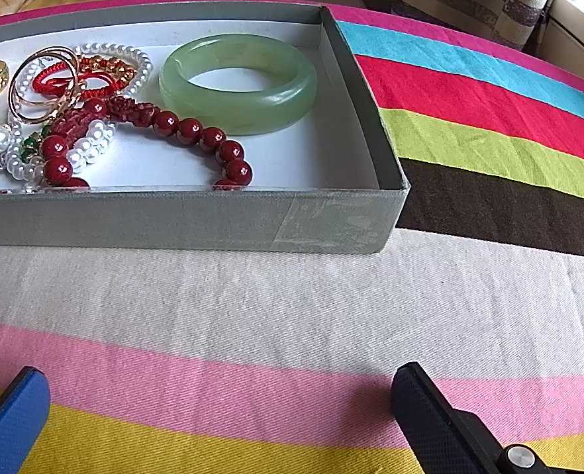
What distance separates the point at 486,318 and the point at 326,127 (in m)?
0.107

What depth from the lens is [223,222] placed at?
0.416 feet

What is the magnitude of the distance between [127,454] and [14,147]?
141mm

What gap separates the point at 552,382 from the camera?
120 mm

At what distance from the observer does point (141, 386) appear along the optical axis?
0.342 feet

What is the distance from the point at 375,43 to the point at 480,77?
0.082 m

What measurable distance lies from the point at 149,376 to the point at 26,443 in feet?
0.133

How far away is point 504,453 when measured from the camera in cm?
6.9

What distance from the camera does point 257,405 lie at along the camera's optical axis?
10.6 centimetres

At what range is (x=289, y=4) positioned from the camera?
23.1 centimetres

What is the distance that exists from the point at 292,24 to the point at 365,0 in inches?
30.61

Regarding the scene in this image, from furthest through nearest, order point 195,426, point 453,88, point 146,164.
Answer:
point 453,88
point 146,164
point 195,426

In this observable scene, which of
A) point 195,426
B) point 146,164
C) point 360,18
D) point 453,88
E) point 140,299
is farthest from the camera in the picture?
point 360,18

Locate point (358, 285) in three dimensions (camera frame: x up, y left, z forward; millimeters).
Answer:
(-16, -23, 135)

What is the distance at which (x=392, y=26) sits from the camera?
0.301 metres

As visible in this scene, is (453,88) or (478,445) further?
(453,88)

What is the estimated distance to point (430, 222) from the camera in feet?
0.519

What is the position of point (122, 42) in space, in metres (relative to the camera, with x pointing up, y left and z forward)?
(0.131, 0.105, 0.230)

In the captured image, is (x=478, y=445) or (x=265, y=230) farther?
(x=265, y=230)

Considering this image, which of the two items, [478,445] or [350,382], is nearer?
[478,445]

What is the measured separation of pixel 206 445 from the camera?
0.317 feet

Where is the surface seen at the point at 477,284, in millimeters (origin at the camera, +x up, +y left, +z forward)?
(-16, -70, 142)

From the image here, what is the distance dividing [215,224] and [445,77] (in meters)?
0.211
